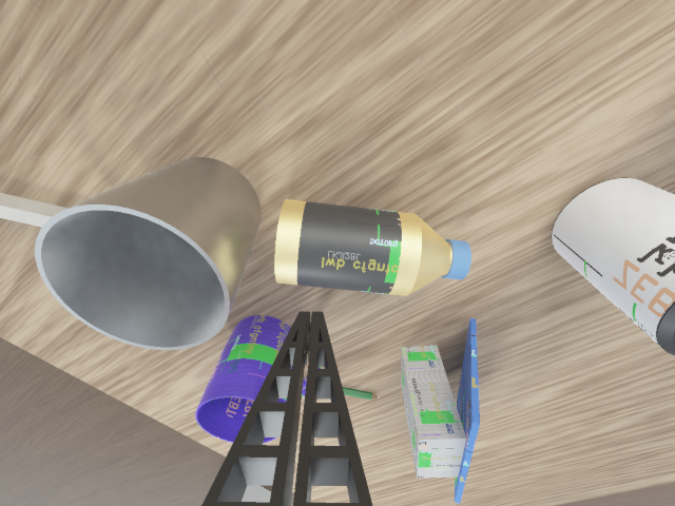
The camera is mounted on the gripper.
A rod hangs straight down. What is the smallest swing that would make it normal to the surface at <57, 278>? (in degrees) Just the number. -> 87
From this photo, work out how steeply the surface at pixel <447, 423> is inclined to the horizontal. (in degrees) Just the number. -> 90
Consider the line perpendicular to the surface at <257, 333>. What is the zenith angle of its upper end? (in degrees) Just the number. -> 86
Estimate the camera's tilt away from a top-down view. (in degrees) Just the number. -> 33
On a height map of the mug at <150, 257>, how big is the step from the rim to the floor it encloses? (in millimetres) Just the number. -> 103
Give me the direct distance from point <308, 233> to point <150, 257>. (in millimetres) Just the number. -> 123
